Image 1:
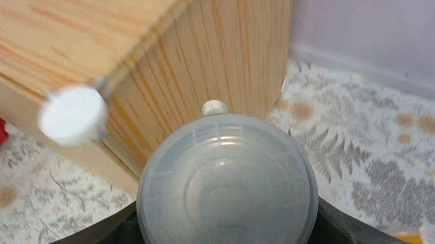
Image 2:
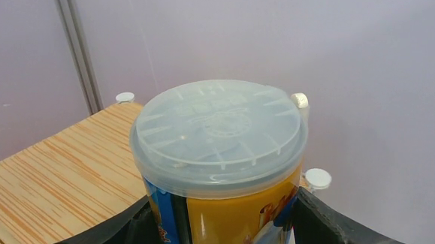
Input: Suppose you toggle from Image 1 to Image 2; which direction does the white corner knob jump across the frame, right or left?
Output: Right.
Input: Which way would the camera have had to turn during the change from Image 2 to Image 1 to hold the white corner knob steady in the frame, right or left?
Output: Left.
